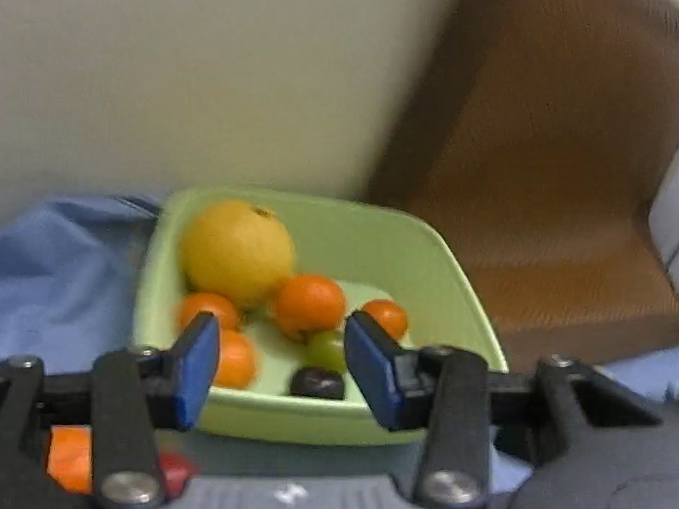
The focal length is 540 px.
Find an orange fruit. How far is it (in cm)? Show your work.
Pixel: (311, 304)
Opposite edges: (273, 316), (343, 292)
Size in pixels = sqrt((343 - 273)^2 + (316 - 292)^2) = 74 px
Real size ≈ 4.0 cm
Depth = focal length * real size / size in pixels = 540 * 4.0 / 74 = 29.2 cm
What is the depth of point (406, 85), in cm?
34.0
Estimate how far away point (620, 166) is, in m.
0.43
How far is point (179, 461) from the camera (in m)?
0.20
